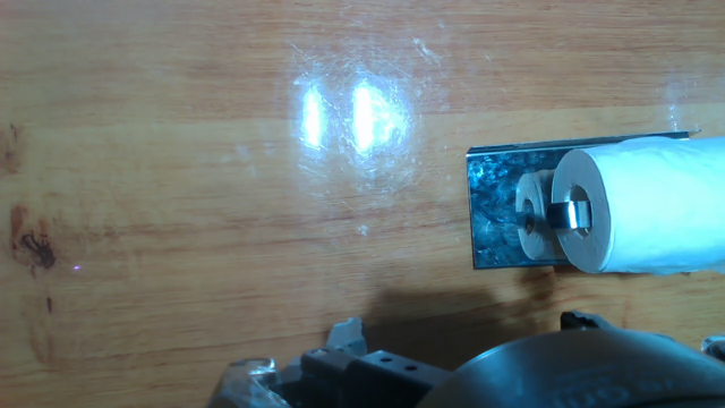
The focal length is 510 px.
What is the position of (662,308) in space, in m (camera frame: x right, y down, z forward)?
(0.242, 0.084, 0.427)

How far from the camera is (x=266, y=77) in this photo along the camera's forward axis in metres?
0.423

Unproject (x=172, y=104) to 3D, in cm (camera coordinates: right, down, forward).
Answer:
(-16.2, -8.4, 42.4)

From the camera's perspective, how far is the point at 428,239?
426 millimetres

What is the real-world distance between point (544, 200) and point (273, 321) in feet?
0.803

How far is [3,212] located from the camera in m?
0.426

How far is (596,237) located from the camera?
0.330 meters

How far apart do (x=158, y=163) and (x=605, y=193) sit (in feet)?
1.111

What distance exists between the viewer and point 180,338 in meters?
0.429

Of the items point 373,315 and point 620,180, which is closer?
point 620,180

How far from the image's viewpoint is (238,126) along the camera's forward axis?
424 millimetres

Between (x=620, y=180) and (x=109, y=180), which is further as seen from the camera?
(x=109, y=180)

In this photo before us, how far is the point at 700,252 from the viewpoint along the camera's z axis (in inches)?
12.70

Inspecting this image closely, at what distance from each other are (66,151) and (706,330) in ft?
1.806

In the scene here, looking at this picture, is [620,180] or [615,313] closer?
[620,180]

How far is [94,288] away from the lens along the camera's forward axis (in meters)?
0.428

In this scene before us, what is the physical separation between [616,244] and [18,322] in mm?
464

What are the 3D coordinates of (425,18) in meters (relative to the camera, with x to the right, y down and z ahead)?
(0.045, -0.155, 0.421)

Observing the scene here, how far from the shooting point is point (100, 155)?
16.72 inches

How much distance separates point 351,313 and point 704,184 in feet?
0.877
